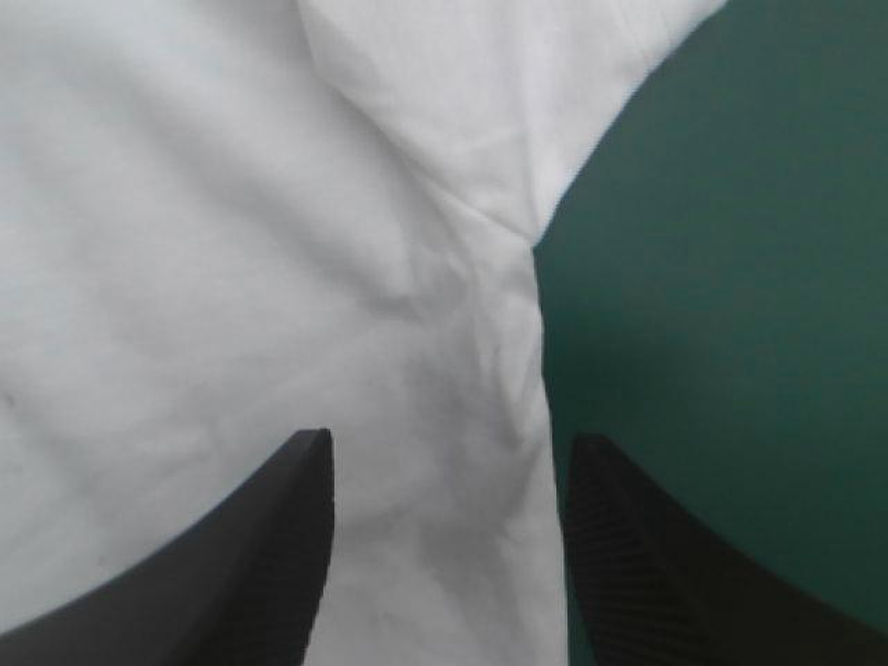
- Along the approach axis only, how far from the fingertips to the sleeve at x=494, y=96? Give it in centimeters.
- Something like 4.4 centimeters.
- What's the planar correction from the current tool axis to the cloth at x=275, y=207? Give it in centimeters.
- Aligning the claw with the cloth at x=275, y=207 in the gripper's own frame takes 3.6 centimeters left and 4.1 centimeters up.
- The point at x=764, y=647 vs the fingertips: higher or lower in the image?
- The point at x=764, y=647 is lower in the image.
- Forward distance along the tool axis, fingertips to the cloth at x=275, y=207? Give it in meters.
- 0.038 meters forward.
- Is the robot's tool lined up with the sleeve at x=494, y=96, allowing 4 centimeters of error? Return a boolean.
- False
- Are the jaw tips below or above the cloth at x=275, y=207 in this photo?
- In the photo, the jaw tips are below the cloth at x=275, y=207.
